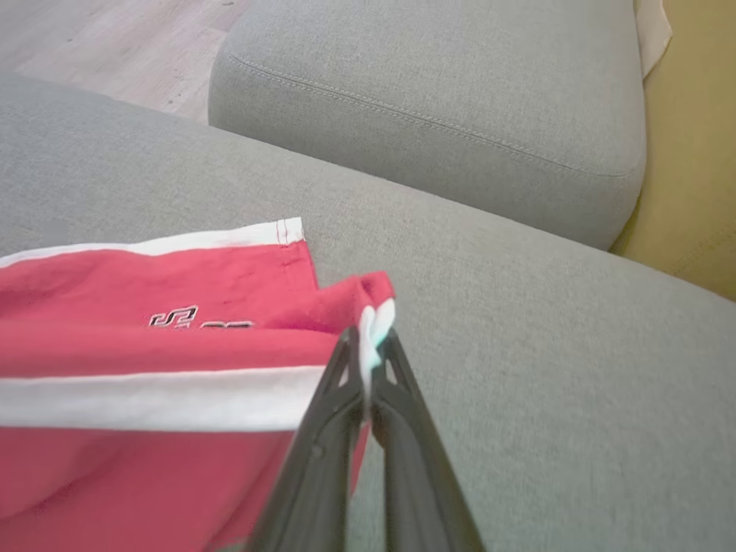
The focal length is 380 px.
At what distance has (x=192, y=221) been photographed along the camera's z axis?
0.898ft

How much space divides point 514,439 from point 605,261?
7.24 inches

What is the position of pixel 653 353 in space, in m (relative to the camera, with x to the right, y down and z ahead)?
(0.201, 0.055, 0.260)

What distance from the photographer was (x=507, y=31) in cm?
51.4

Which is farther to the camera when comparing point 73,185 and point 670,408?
point 73,185

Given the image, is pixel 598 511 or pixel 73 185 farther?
pixel 73 185

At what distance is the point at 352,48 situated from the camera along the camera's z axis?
0.472 meters

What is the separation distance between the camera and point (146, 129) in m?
0.336

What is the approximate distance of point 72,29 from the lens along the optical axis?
1.100 metres

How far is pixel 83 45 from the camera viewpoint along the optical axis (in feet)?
3.479

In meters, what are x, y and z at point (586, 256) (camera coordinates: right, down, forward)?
(0.179, -0.016, 0.312)

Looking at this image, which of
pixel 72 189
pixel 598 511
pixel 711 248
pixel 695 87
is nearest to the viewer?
pixel 598 511

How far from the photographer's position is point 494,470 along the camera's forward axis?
0.199 meters

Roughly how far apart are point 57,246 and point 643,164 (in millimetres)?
591

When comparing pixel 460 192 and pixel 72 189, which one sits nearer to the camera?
pixel 72 189

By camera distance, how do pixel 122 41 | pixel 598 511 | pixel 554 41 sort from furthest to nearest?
1. pixel 122 41
2. pixel 554 41
3. pixel 598 511

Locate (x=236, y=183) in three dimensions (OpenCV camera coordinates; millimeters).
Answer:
(-104, -73, 304)

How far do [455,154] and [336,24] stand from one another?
0.728 ft

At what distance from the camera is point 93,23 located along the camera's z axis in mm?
1122

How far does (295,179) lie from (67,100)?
240 millimetres

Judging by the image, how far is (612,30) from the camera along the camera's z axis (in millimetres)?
591

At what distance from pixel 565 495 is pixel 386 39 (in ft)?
1.653

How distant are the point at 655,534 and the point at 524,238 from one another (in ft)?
0.699
